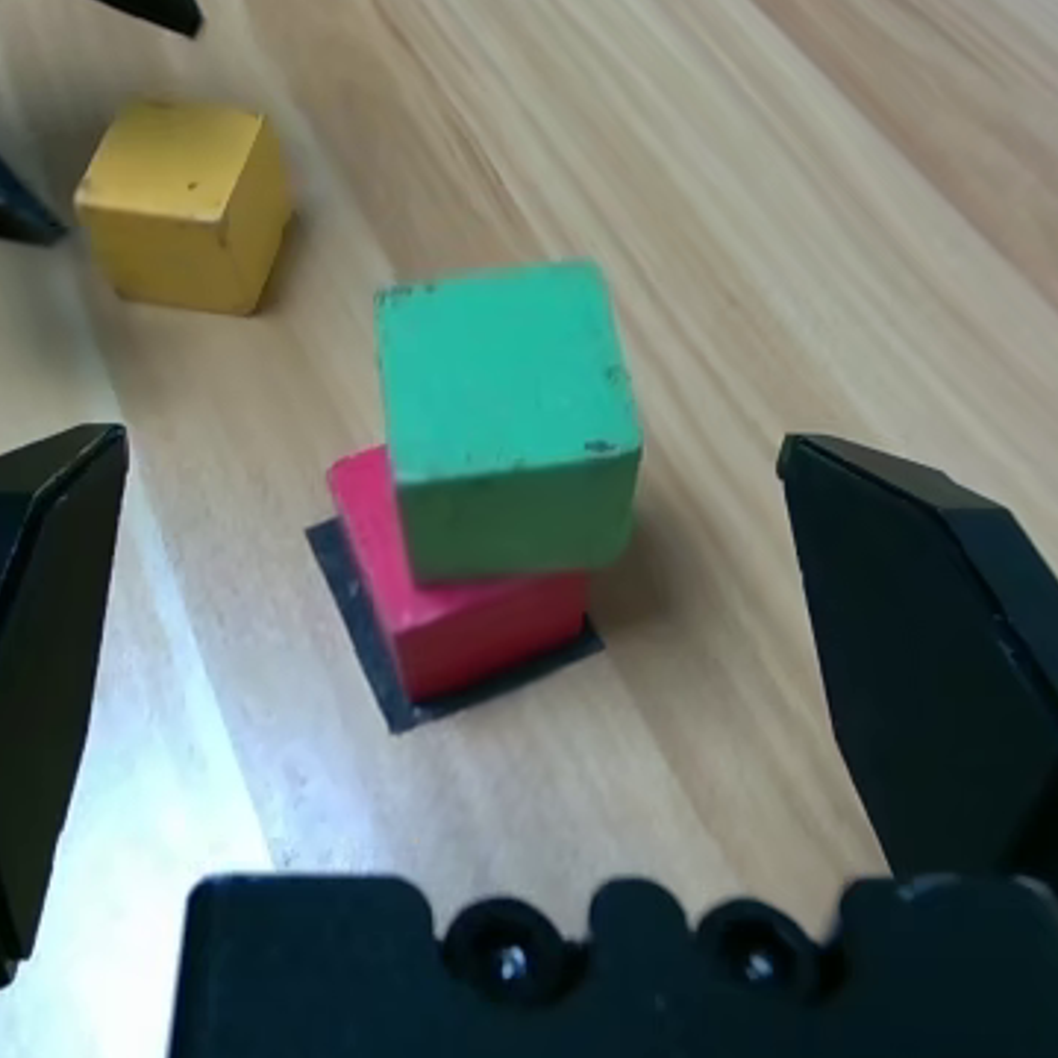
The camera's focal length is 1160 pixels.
If this photo were mirrored left to right, would the yellow block at (180, 201) end up on the left half?
=> No
In a photo editor, should I drag the green block at (512, 430) right or left to bring it horizontally closer to the yellow block at (180, 201)?
=> Left
Which direction should the green block at (512, 430) be pushed, toward the camera or away from the camera, so it ends up the same distance from the lens as the yellow block at (180, 201)?
=> Away from the camera
